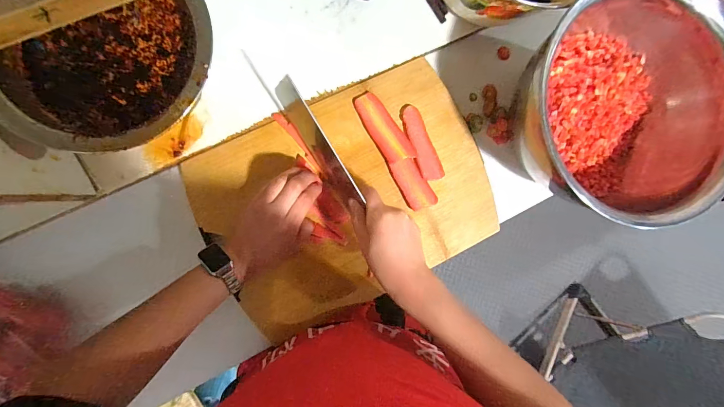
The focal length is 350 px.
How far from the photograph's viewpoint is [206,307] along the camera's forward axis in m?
0.39

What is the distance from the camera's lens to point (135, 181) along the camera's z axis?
436 millimetres

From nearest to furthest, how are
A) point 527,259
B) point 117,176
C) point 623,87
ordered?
point 117,176, point 623,87, point 527,259

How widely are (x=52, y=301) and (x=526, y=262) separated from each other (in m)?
1.60

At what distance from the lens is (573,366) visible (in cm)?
147.1

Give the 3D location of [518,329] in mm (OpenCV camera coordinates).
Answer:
(704, 565, 1561)

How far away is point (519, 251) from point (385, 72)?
1323mm

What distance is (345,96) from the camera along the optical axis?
0.47 metres

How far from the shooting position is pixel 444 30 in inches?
19.37

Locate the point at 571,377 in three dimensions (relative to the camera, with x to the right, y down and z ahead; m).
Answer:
(0.865, 0.723, 1.438)

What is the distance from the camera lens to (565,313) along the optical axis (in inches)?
59.02

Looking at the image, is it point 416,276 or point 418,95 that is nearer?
point 416,276

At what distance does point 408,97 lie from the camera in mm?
486

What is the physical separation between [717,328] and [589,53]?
4.265 feet

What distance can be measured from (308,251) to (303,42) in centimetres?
28.0

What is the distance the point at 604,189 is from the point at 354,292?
15.74 inches

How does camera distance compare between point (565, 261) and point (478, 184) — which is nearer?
point (478, 184)

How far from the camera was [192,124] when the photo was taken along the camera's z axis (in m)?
0.43

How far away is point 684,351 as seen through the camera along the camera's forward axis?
1295mm

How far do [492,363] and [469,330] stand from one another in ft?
0.11

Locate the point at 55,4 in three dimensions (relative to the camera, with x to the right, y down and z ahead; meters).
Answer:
(-0.116, -0.075, 0.132)

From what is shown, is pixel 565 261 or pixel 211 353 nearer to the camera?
pixel 211 353

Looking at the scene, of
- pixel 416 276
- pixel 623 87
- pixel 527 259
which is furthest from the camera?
pixel 527 259
